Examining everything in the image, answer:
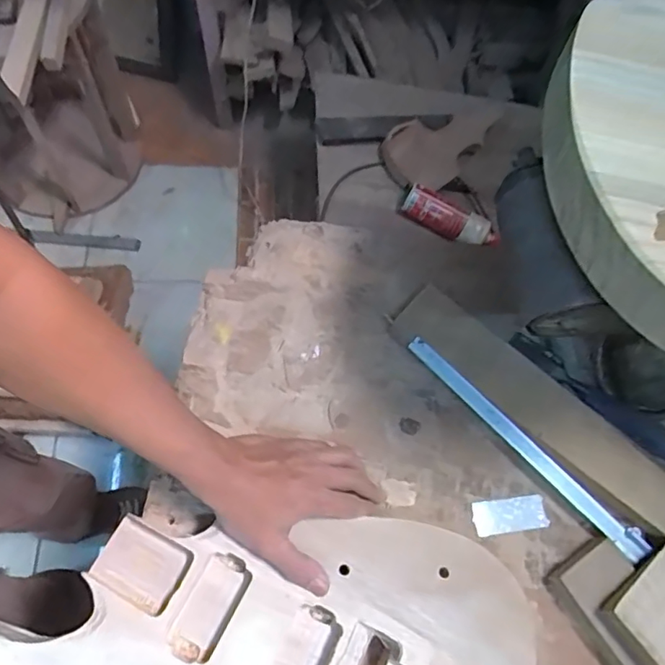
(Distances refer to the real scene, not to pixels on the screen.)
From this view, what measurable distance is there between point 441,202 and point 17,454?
2.889ft

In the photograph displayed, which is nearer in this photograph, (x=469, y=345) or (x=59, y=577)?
(x=469, y=345)

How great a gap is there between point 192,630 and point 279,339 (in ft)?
0.97

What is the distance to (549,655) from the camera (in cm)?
49.4

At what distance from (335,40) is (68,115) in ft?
2.45

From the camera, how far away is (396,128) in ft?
3.81

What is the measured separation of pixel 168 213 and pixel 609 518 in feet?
4.41

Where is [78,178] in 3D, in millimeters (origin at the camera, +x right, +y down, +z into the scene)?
(-709, -431, 1491)

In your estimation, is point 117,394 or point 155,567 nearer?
point 117,394

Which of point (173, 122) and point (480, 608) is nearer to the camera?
point (480, 608)

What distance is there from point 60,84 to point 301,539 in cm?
142.7

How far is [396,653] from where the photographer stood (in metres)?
0.45

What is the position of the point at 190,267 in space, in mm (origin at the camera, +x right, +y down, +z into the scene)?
(-397, -180, 1485)

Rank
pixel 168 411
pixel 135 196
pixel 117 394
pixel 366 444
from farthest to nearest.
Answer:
pixel 135 196, pixel 366 444, pixel 168 411, pixel 117 394

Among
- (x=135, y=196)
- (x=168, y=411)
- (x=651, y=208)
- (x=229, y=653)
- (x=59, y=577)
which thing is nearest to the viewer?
(x=651, y=208)

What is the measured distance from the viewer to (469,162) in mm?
1260

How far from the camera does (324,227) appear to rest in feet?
2.17

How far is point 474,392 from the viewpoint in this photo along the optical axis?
55.9 cm

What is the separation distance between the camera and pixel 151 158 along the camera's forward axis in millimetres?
1538

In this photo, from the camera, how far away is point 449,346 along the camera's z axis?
0.58m

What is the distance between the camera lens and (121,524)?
0.48 meters

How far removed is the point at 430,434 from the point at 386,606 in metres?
0.18

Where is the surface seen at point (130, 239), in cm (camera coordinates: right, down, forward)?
(-55.2, -25.6, 145.9)
